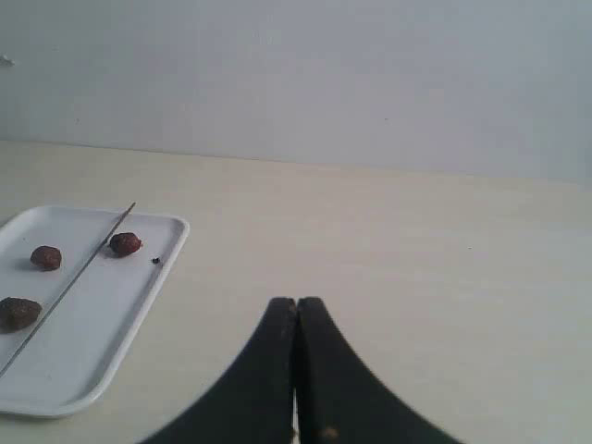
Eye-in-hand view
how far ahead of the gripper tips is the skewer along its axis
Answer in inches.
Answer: Approx. 11.0 in.
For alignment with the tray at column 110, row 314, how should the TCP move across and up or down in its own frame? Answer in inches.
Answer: You'd move 6.2 in left and 6.1 in down.
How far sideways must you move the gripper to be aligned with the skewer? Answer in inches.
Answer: Something like 8.1 in left.
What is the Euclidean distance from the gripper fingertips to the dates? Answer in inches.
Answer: Around 13.4 in to the dates.
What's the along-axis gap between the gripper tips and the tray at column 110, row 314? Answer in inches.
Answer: 9.5 in from the fingertips.
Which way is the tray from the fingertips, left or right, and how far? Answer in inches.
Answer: It's 6.2 in left.
